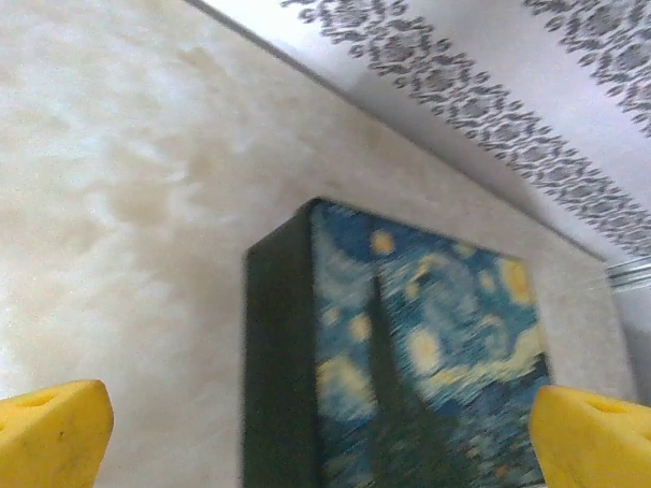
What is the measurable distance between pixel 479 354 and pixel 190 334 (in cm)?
19.9

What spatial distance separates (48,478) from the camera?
0.240 feet

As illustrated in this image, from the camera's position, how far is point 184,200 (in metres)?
0.298

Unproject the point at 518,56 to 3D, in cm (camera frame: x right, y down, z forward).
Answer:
(18.8, -18.3, 41.5)

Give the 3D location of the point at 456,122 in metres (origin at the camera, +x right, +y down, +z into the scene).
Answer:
(0.151, -0.141, 0.492)

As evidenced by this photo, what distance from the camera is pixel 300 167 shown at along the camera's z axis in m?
0.377

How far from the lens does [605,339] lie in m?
0.645

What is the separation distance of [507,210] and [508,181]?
0.040 metres

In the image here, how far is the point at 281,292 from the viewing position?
0.256 meters

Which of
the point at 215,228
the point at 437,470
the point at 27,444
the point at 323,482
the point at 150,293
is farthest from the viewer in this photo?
the point at 215,228

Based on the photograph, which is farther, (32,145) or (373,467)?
(32,145)

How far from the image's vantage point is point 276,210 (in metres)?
0.344

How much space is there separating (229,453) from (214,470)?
13 mm

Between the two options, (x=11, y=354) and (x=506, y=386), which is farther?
(x=506, y=386)

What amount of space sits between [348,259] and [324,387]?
7.6 cm

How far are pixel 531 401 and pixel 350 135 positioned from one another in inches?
11.35

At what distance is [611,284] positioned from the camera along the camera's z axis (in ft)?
2.574

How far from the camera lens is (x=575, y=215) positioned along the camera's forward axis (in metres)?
0.642

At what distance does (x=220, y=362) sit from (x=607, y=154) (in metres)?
0.522

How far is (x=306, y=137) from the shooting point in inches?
15.56

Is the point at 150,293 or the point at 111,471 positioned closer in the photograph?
the point at 111,471

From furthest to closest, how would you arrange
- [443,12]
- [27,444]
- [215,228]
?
[443,12] > [215,228] > [27,444]

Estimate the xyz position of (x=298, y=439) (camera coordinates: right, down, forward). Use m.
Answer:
(-0.014, 0.099, 0.212)
